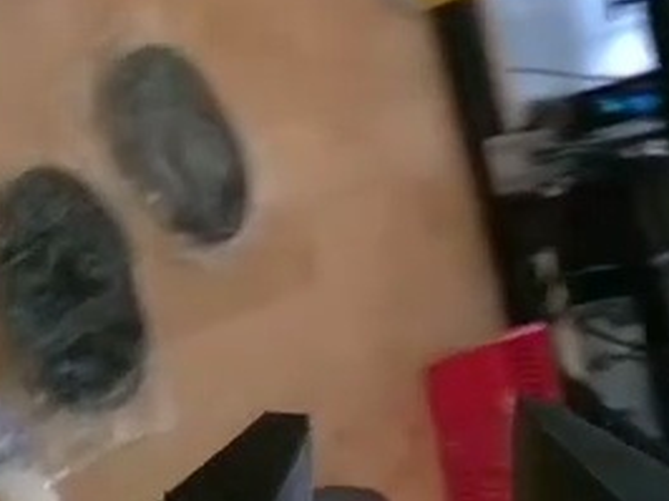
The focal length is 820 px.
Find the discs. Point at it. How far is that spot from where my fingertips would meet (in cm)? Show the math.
Where the fingertips would meet: at (406, 426), depth ≈ 11.0 cm
Discs: at (61, 285), depth ≈ 31.4 cm
Forward = object depth − fingertip depth = 31.4 − 11.0 = 20.4 cm
Right of the fingertips ≈ -11.4 cm
Down from the fingertips ≈ -1.8 cm
Distance = √(forward² + right² + down²) = √(20.4² + (-11.4)² + (-1.8)²) = 23.4 cm
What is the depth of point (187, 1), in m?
0.415
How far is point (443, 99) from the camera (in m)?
0.683
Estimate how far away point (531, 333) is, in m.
0.581
